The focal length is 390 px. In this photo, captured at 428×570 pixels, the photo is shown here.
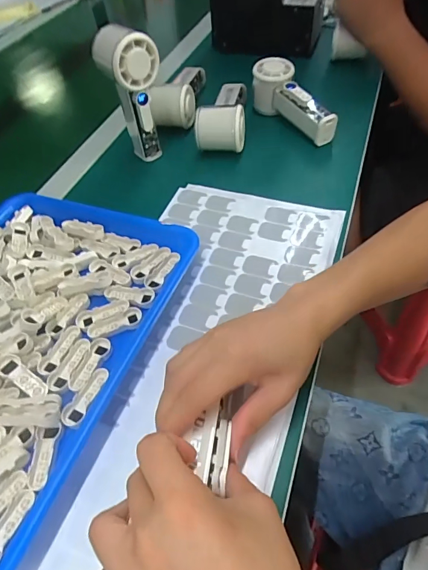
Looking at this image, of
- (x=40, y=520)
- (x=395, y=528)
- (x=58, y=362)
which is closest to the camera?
(x=40, y=520)

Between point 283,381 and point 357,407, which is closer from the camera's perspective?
point 283,381

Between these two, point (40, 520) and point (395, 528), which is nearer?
point (40, 520)

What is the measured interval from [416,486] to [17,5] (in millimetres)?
1389

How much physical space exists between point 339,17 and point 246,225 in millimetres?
411

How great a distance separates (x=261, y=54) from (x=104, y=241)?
52.6cm

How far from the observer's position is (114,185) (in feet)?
1.75

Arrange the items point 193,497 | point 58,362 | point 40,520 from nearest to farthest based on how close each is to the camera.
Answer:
point 193,497, point 40,520, point 58,362

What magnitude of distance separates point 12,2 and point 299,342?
1.28 m

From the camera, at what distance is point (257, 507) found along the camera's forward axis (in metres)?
0.21

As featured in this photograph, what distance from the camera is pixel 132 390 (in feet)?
1.07

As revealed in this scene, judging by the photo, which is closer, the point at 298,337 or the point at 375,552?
the point at 298,337

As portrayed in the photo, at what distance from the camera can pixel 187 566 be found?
0.17m

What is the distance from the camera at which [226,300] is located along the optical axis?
0.37 meters

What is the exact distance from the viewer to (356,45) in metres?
0.59

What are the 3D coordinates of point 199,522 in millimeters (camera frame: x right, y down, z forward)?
(-7, 110, 181)

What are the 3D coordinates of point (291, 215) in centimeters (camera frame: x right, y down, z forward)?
(8.7, -7.8, 43.6)

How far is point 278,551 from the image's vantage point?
0.608 feet

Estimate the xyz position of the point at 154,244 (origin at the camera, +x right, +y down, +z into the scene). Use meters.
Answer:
(-0.063, -0.042, 0.411)

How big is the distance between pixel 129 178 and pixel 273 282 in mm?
271

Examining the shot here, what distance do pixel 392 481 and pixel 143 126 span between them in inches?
19.71

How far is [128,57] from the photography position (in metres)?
0.41

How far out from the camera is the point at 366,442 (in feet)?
1.43
